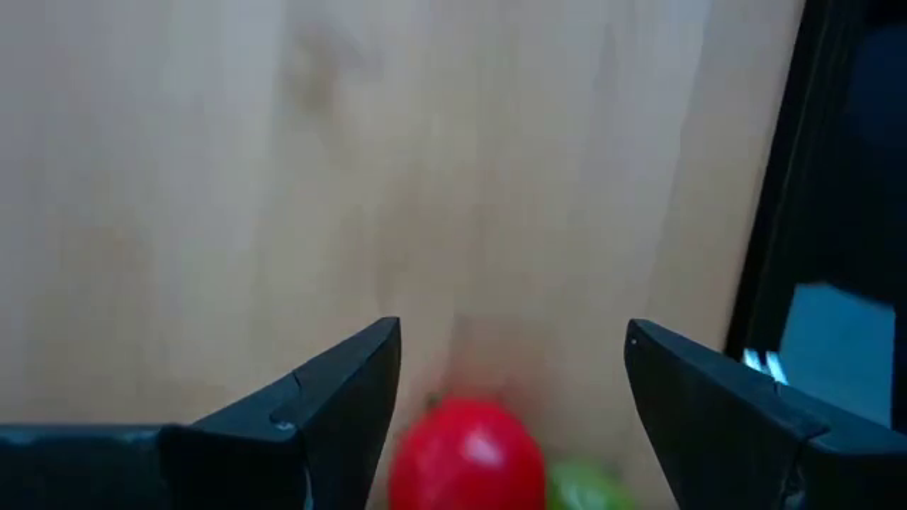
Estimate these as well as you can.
> Looking through the gripper camera, what's the vertical distance between the gripper's aim line and the lime near column 588, row 488? Roughly is fine.
down by 5 inches
> Looking down the gripper's axis, how far ahead of the tips is the red tomato near column 468, row 454? Roughly is fine.
2 inches
> Teleop check: in the wrist view, should I jog up or down to line up with the red tomato near column 468, row 454, and how far? Roughly is fine.
down by 3 inches
> How far do the fingertips need to slide left or right to match up with the lime near column 588, row 488? Roughly is fine.
right by 2 inches
> Depth to the lime near column 588, row 488, please. Roughly is fine.
9 inches
